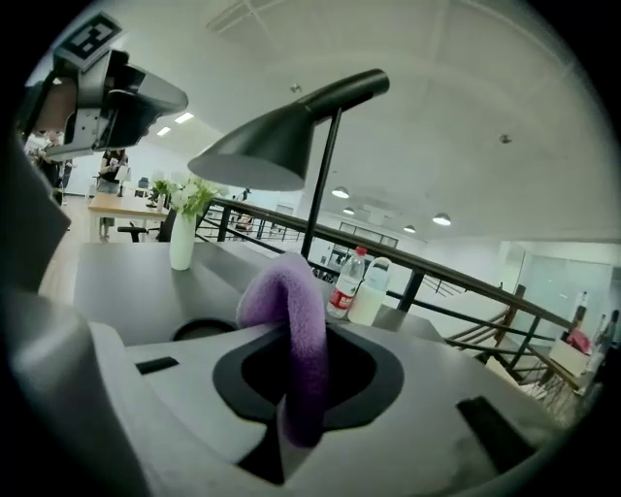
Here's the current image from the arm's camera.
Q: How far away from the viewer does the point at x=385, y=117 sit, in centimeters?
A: About 219 centimeters.
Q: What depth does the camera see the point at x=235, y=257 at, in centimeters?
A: About 66 centimeters.
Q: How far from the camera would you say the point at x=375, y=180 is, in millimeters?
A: About 4545 millimeters.
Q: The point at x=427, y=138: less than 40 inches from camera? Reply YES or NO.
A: NO.
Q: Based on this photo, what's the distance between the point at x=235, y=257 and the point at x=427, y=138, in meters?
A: About 3.89 meters.
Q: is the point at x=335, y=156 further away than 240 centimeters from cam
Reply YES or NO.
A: YES.
